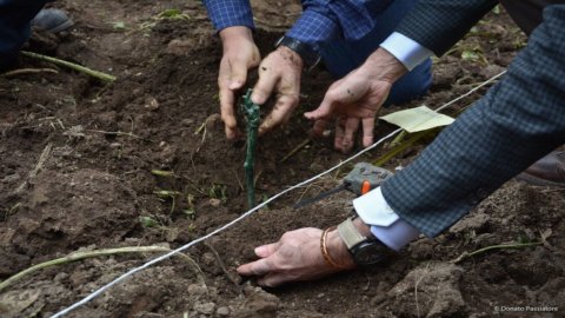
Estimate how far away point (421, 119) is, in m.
2.703
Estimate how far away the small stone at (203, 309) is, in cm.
180.0
